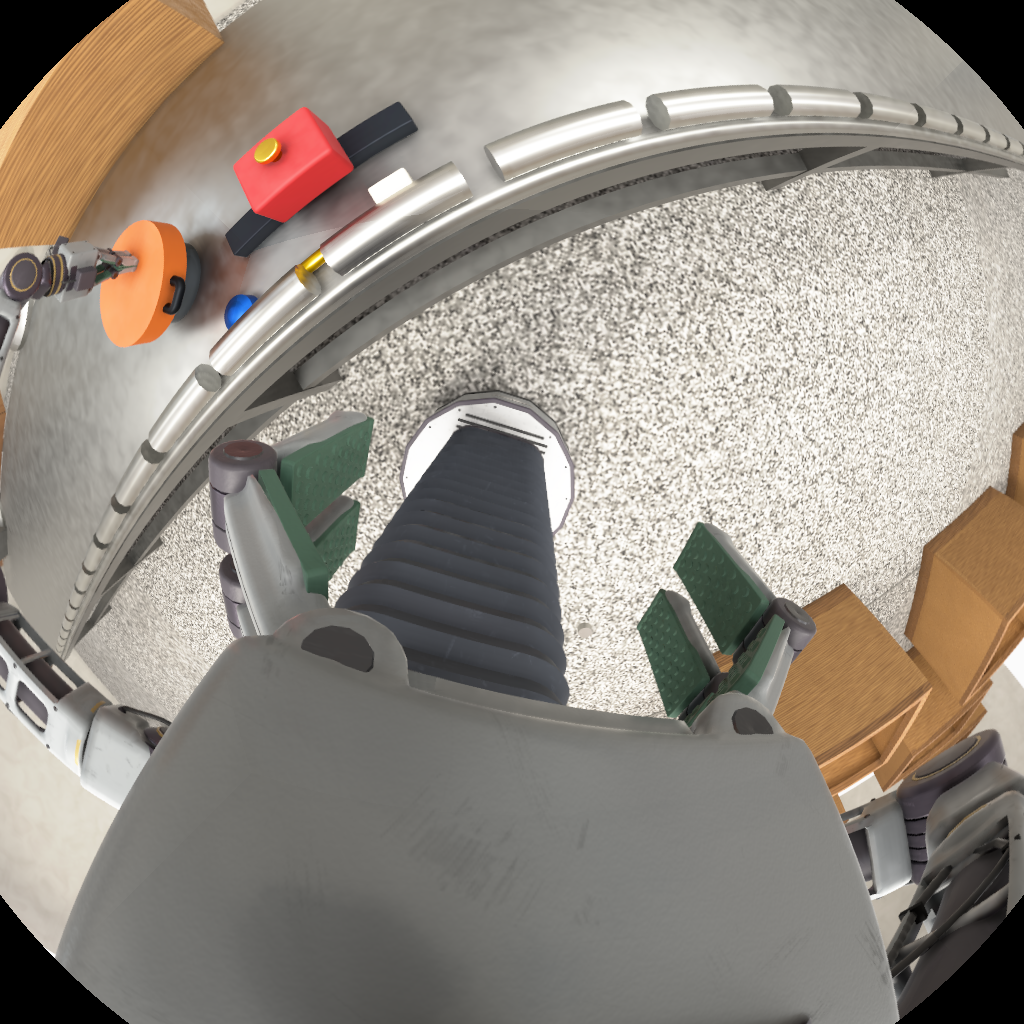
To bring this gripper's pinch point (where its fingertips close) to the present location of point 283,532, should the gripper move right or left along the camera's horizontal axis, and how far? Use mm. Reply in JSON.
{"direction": "left", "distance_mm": 38}

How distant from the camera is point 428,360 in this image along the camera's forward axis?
4.370ft

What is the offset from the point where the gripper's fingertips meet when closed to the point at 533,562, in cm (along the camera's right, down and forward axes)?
(2.9, 6.8, 44.7)

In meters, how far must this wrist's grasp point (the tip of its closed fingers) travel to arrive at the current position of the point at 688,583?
0.06

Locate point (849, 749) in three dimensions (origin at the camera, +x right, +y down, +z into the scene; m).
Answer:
(1.519, 1.069, 1.015)

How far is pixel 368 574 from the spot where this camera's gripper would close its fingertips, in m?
0.39

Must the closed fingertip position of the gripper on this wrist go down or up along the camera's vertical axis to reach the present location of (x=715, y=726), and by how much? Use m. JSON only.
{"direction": "down", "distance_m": 0.021}

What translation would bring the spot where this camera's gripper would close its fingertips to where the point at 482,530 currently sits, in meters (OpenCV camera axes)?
(-0.050, 0.021, 0.483)

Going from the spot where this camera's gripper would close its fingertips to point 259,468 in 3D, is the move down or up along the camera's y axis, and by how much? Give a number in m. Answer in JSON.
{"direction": "up", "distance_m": 0.017}

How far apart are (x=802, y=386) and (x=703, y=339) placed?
542 millimetres

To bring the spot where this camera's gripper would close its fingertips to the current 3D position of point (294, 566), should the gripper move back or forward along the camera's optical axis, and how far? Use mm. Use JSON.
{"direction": "back", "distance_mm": 82}

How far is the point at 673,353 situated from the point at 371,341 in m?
1.07

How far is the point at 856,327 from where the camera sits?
111.9 cm

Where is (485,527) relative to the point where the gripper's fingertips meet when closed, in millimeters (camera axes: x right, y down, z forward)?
(-47, 17, 503)

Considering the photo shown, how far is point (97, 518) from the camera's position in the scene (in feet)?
2.32

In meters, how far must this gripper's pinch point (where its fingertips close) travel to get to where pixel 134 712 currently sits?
0.45

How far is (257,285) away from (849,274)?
2.14 meters

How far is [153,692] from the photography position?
2.77 meters

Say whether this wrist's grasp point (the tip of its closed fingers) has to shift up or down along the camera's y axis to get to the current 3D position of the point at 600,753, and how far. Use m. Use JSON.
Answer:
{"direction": "down", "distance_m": 0.016}

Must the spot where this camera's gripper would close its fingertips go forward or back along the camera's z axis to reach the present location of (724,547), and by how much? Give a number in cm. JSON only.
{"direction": "back", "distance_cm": 2.1}
